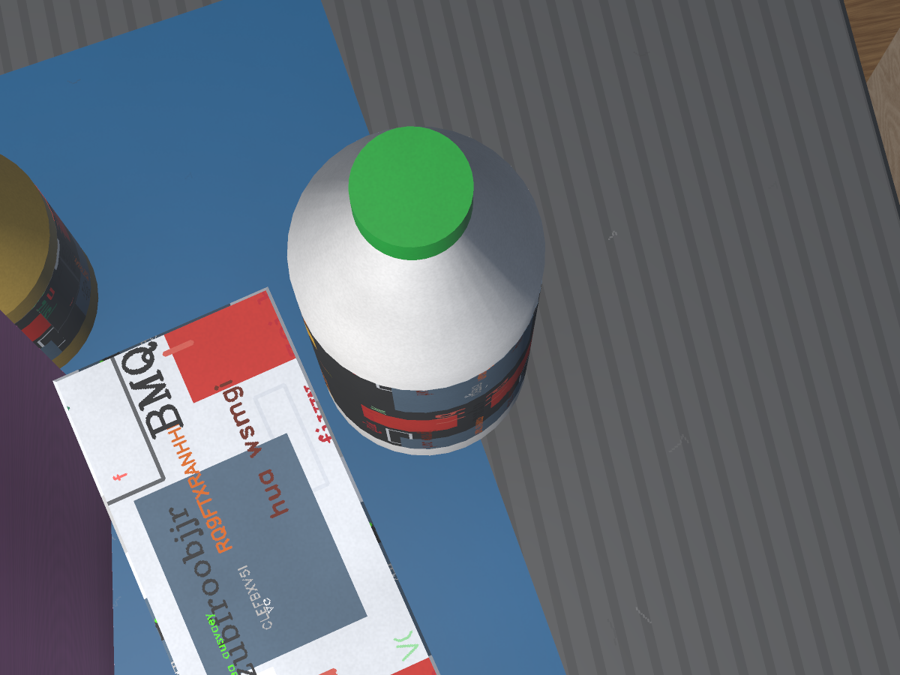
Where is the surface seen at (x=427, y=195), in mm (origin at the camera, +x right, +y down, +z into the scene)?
(-5, -34, 495)

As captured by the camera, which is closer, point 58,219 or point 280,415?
point 280,415

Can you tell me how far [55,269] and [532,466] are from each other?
17.2cm

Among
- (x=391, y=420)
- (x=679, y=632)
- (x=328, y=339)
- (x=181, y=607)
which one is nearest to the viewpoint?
(x=181, y=607)

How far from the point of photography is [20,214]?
611mm

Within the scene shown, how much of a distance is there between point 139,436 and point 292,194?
0.780 feet

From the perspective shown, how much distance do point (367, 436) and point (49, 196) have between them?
138mm

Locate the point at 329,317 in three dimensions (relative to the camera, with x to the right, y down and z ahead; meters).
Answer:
(-0.032, -0.005, 0.545)

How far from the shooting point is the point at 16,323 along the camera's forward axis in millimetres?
627

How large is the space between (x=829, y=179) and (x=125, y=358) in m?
0.310

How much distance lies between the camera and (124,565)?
68.5 cm

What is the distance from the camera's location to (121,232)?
2.322ft

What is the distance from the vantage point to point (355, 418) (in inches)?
26.03

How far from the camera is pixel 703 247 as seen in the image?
706 millimetres

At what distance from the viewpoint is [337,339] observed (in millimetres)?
548

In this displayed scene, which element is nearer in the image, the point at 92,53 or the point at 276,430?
the point at 276,430

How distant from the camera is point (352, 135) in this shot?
28.13 inches

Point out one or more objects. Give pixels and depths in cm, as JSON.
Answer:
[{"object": "bottle", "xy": [418, 285], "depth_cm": 52.2}]
